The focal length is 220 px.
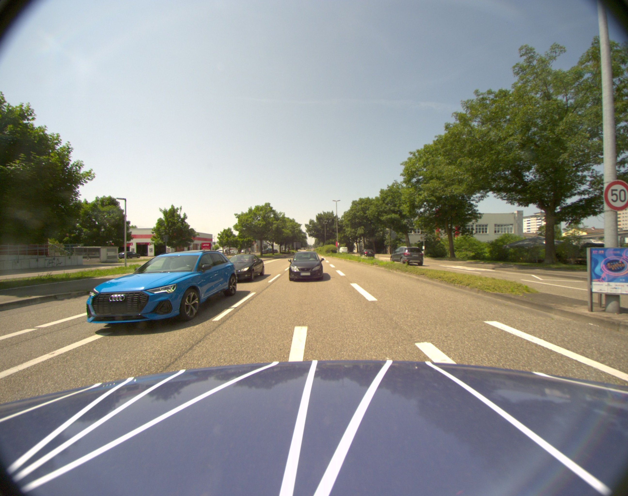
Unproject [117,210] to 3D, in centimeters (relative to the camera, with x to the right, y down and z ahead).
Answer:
(-2804, -569, 3126)

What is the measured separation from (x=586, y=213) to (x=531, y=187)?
3.82 metres

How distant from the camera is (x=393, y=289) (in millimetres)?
8521

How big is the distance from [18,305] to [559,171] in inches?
1097

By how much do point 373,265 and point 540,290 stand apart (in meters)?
10.1

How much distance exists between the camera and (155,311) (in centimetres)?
422

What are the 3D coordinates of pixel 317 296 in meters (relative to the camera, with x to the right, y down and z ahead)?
(0.07, 1.61, 7.67)

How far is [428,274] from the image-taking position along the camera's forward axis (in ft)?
33.4

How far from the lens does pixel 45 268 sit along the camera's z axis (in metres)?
18.1

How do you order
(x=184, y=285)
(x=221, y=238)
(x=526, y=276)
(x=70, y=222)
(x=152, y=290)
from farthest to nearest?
(x=221, y=238), (x=526, y=276), (x=70, y=222), (x=184, y=285), (x=152, y=290)

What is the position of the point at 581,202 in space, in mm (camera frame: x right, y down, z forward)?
(18154, -3288, 15060)

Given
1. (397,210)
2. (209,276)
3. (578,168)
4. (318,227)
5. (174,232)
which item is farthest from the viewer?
(318,227)

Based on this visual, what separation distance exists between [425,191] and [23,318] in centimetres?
2952

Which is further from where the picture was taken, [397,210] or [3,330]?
[397,210]

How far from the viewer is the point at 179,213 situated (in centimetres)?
3472

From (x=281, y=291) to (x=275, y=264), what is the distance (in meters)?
16.0

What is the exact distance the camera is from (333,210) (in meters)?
77.5

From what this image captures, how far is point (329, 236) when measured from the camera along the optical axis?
79458mm

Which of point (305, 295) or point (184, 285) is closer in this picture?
point (184, 285)

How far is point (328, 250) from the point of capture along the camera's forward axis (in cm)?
4726

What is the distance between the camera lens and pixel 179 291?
473 cm

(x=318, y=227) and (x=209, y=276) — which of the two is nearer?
(x=209, y=276)

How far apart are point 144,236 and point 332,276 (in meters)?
60.9
